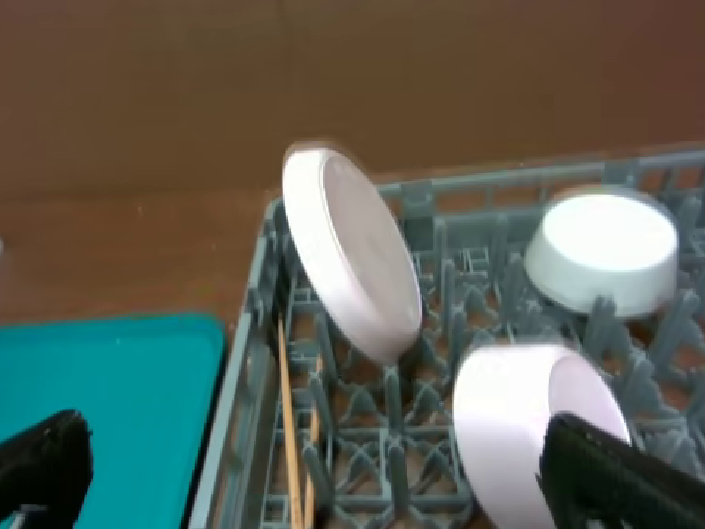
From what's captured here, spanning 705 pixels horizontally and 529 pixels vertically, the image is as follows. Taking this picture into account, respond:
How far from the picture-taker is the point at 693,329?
1.312 feet

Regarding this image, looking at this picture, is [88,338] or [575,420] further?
[88,338]

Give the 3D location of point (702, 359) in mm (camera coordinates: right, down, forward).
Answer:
(279, 76, 403)

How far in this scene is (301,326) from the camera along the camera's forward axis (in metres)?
0.484

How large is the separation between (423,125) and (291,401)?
42.0 centimetres

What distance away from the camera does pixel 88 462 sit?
0.092 meters

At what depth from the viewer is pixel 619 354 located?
414mm

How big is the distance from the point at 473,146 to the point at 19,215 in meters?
0.720

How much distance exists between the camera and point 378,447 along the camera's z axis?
0.364 m

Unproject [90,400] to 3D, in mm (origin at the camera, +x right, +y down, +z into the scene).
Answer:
(-253, 131, 440)

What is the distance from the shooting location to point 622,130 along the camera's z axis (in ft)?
2.081

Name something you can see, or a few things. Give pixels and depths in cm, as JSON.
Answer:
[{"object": "grey rack", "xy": [481, 187], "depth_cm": 47.2}]

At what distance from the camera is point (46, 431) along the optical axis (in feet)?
0.254

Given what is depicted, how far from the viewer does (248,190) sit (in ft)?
2.325

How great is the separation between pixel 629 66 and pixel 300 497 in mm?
595

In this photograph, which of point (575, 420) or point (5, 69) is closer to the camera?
point (575, 420)

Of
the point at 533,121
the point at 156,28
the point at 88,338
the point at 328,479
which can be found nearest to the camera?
the point at 328,479

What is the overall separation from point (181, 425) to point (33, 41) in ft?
1.811
